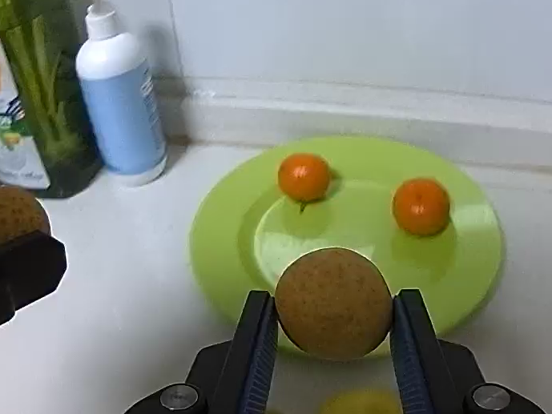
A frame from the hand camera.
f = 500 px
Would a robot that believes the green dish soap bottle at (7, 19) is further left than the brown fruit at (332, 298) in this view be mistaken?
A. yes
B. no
B
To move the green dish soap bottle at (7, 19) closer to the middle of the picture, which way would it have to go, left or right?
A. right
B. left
A
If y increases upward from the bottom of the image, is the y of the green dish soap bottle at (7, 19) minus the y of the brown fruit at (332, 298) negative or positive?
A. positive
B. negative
A
